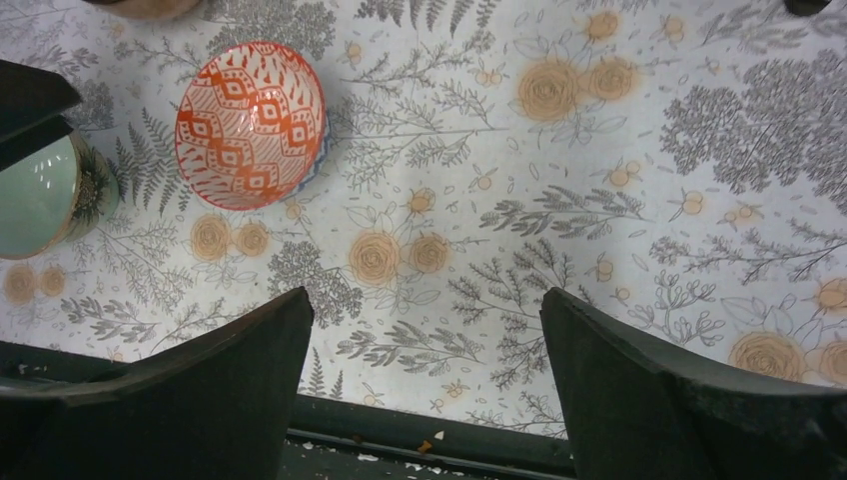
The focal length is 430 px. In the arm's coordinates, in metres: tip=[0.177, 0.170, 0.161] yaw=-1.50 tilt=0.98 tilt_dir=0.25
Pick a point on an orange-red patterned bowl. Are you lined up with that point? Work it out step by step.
Orange-red patterned bowl: pixel (251, 120)
Going straight down, the gripper lands at: (484, 289)
Gap right in the image: about -0.179 m
Gap up in the image: about 0.132 m
Image right, in the arm's axes = (cos(yaw), sin(yaw)) = (cos(-1.50), sin(-1.50)) = (0.071, -0.997)
Image up, in the arm's axes = (-sin(yaw), cos(yaw)) = (0.997, 0.071)
Move = gap right * image right + gap up * image up = -0.179 * (0.071, -0.997) + 0.132 * (0.997, 0.071) = (0.119, 0.188) m
New position = tip + move = (0.177, 0.170) + (0.119, 0.188) = (0.296, 0.358) m
Distance to move = sqrt(0.119^2 + 0.188^2) = 0.222 m
Lined up (within 0.02 m)? 0.222 >= 0.02, so no
